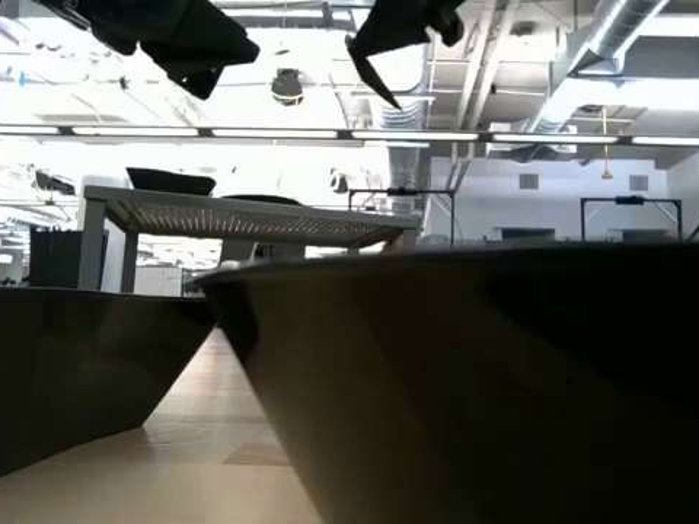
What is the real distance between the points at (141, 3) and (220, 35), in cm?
4.9
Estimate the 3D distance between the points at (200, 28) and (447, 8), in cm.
23.4
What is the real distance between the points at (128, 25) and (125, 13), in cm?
0.7
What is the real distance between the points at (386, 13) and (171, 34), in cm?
22.8
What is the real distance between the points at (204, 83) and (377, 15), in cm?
17.1
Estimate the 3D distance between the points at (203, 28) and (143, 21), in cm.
3.2
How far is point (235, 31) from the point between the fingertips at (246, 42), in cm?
1.2
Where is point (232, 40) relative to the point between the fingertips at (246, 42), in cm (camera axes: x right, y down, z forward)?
-0.5, 0.4, -1.2
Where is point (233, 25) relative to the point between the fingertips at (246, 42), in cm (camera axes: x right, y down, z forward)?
-0.4, -0.5, -1.2
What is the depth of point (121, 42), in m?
0.32
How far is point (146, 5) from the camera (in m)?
0.28
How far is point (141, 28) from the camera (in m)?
0.27
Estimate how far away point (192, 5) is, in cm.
27.4
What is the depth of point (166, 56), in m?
0.31
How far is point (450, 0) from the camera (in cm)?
42.1
